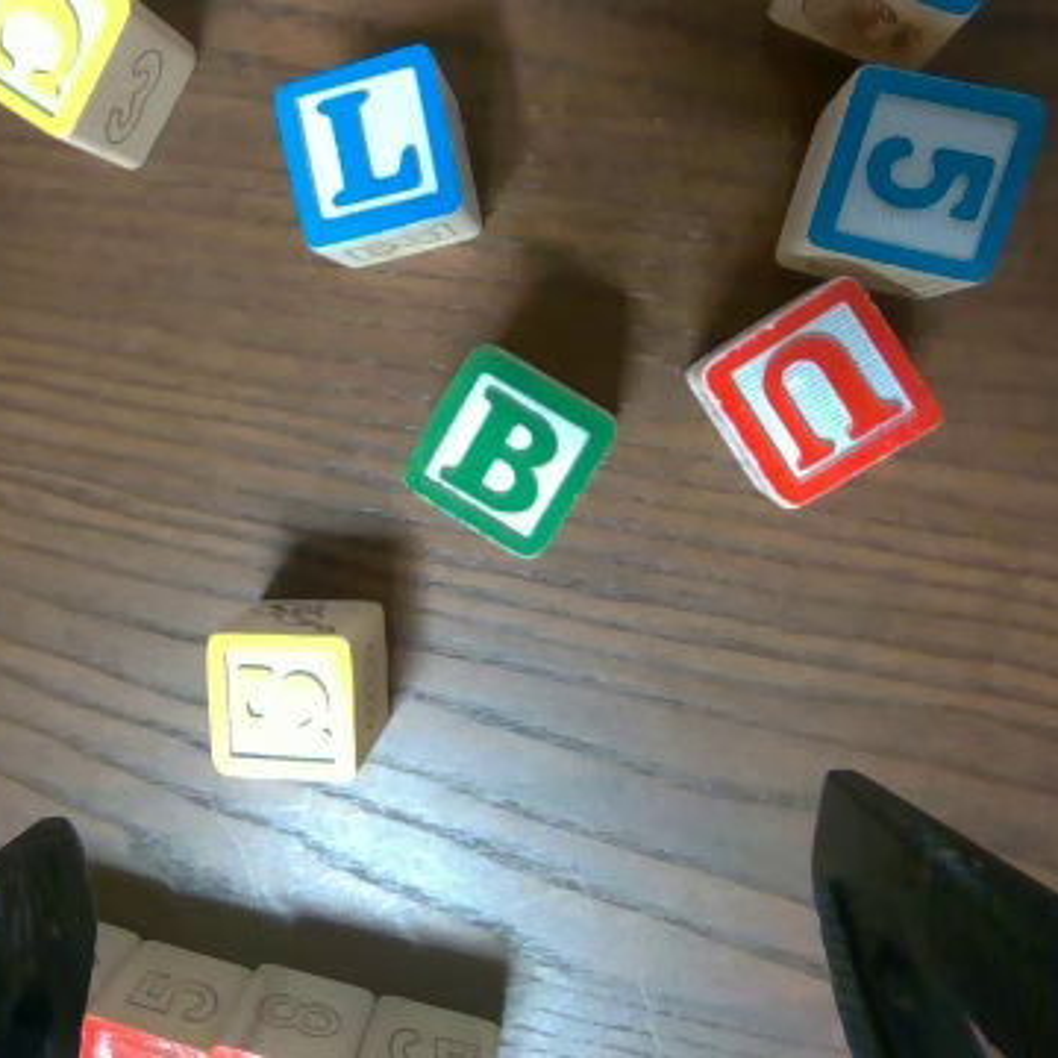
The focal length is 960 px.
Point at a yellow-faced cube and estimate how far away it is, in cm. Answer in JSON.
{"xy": [295, 659], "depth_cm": 18.7}
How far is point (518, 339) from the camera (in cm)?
20.0
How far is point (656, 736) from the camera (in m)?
0.21
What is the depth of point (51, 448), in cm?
22.3
